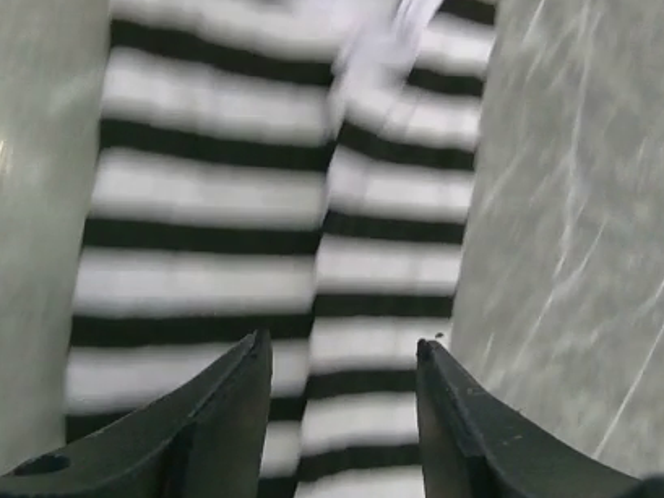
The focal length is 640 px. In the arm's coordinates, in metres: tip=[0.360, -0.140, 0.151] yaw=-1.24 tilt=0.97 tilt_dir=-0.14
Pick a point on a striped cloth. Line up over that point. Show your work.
Striped cloth: pixel (263, 205)
Where the gripper would land: (169, 300)
Offset right in the image ~ 0.041 m
Offset up in the image ~ 0.041 m
Image right, in the arm's axes = (cos(yaw), sin(yaw)) = (cos(-1.24), sin(-1.24)) = (0.325, -0.946)
Image up, in the arm's axes = (-sin(yaw), cos(yaw)) = (0.946, 0.325)
Move = offset right * image right + offset up * image up = 0.041 * (0.325, -0.946) + 0.041 * (0.946, 0.325) = (0.052, -0.025) m
New position = tip + move = (0.360, -0.140) + (0.052, -0.025) = (0.412, -0.165) m
Distance to move = sqrt(0.052**2 + (-0.025)**2) = 0.058 m
Lined up to begin with (within 0.02 m)? 0.058 >= 0.02, so no
